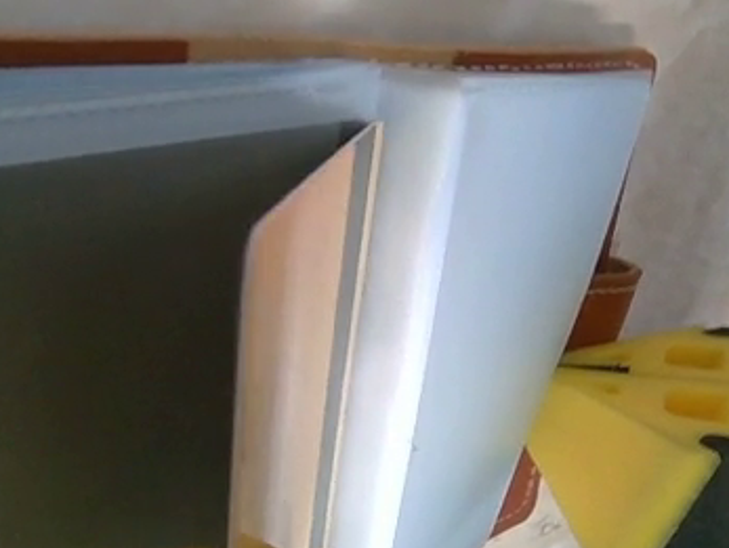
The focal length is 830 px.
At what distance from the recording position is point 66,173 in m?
0.075

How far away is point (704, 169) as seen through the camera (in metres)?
0.203

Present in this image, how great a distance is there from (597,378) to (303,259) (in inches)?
3.58

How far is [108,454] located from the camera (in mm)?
92

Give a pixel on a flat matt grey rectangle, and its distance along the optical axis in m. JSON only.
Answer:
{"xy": [101, 387], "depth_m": 0.088}

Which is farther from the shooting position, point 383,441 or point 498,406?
point 498,406

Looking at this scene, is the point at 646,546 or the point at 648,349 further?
the point at 648,349

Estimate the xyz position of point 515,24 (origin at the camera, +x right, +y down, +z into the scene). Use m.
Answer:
(0.024, -0.040, 0.136)

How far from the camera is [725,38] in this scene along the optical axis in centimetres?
18.8

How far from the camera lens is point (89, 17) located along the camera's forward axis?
85 millimetres

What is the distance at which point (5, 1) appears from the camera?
3.09 inches

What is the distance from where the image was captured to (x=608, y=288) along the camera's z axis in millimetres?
170

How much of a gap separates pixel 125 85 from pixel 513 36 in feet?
0.246

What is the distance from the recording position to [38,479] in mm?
85

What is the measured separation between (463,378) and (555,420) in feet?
0.134

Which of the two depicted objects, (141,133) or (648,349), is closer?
(141,133)

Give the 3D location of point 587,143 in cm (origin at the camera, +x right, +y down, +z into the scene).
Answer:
(3.3, -2.0, 13.2)

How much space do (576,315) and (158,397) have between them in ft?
0.317
